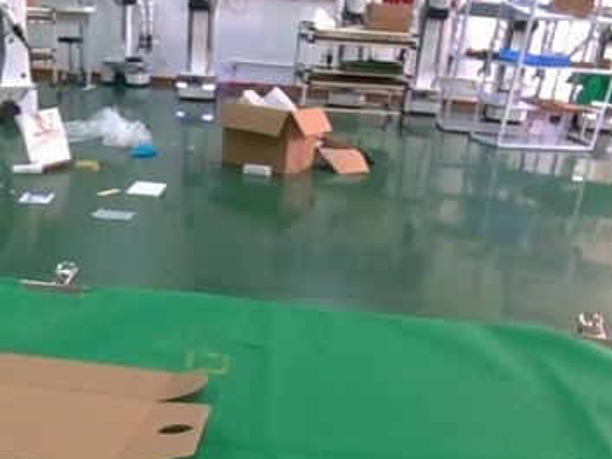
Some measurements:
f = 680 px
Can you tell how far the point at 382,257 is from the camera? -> Somewhere near 10.2 feet.
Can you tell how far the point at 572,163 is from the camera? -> Somewhere near 16.1 feet.
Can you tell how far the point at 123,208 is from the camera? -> Somewhere near 10.9 feet.
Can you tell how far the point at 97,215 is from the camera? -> Somewhere near 10.6 feet.
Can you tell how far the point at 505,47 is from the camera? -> Somewhere near 17.6 feet.
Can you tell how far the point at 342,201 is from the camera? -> Somewhere near 12.4 feet.
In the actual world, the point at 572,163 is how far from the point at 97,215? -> I'd say 10.8 feet.
